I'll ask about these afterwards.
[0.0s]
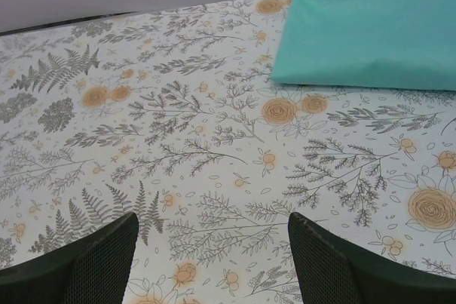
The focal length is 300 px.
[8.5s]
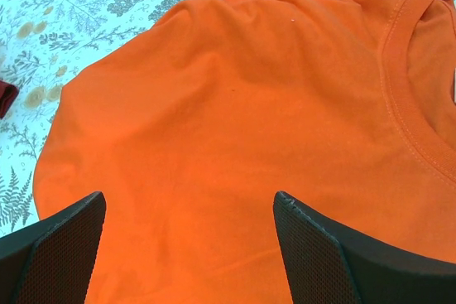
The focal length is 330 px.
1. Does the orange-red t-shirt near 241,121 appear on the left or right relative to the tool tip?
right
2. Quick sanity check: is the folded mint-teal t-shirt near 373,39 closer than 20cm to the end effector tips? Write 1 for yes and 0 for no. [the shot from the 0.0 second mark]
0
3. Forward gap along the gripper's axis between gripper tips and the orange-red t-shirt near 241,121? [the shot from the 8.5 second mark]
14.5cm
